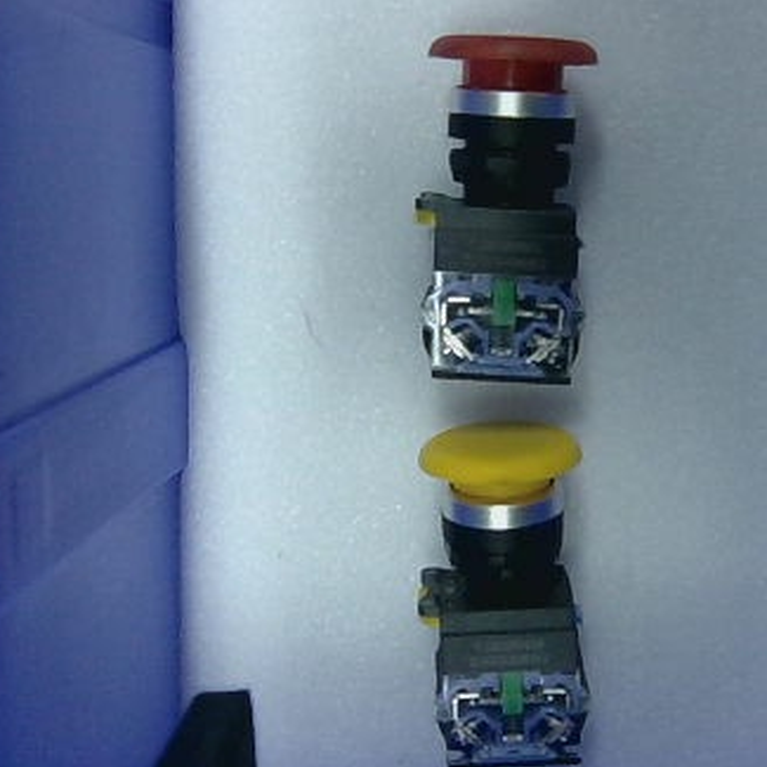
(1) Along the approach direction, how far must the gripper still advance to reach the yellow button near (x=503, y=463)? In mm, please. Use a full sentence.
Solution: The approach-axis offset between the TCP and the yellow button near (x=503, y=463) is 95 mm.
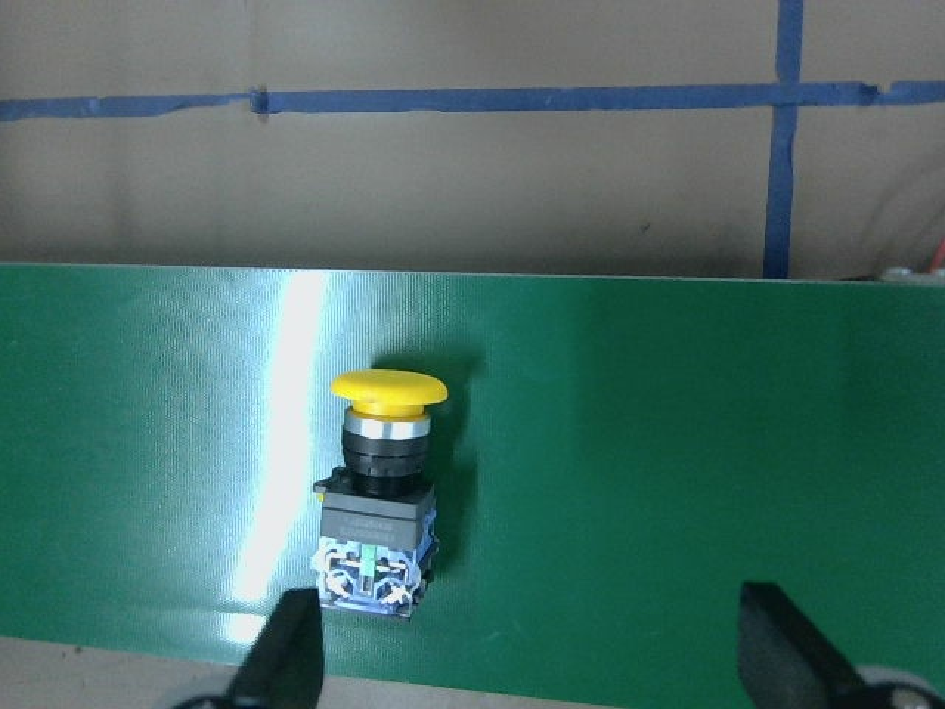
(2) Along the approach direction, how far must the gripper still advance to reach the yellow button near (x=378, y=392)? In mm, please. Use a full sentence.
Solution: The approach-axis offset between the TCP and the yellow button near (x=378, y=392) is 68 mm.
